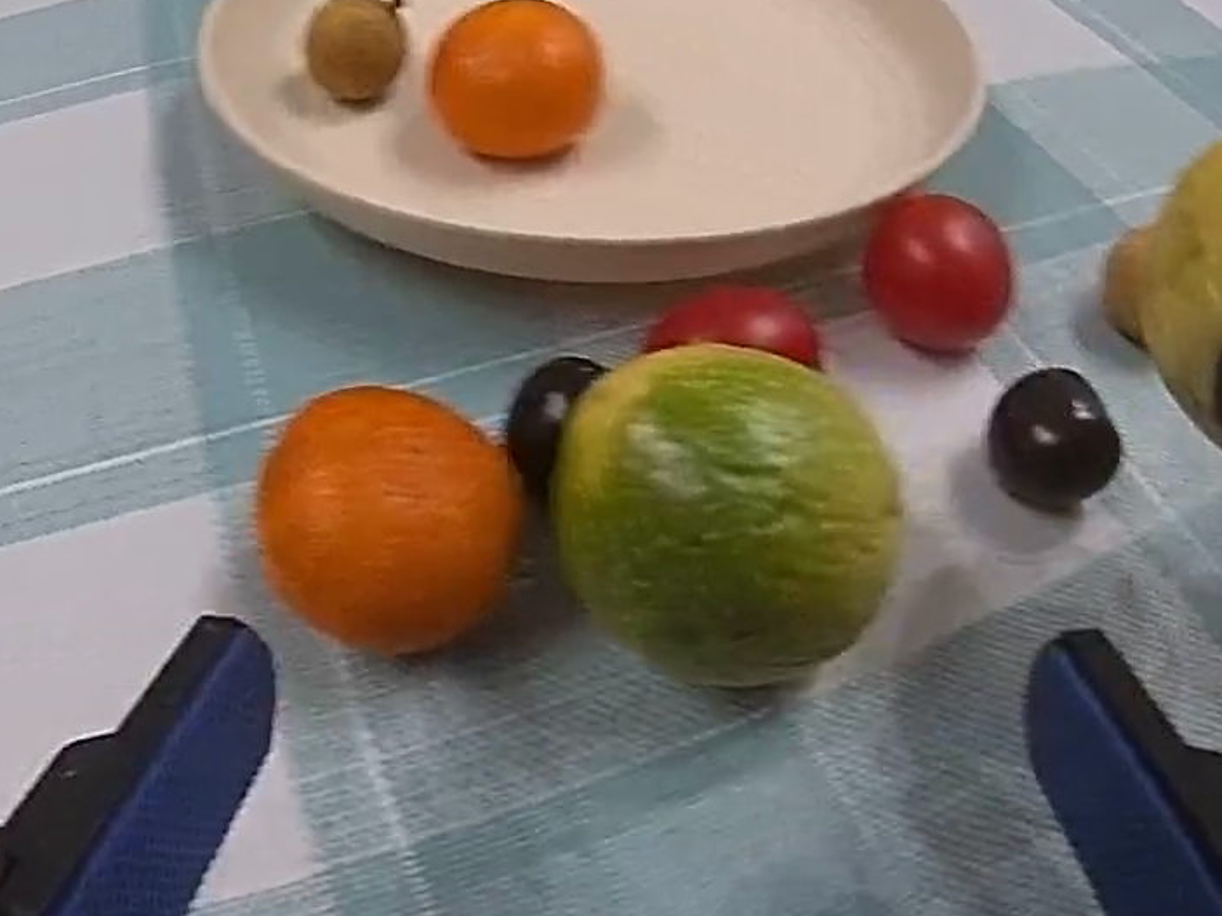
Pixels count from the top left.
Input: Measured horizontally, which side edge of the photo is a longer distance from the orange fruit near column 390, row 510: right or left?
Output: right
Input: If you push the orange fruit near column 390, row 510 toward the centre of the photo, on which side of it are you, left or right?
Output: left
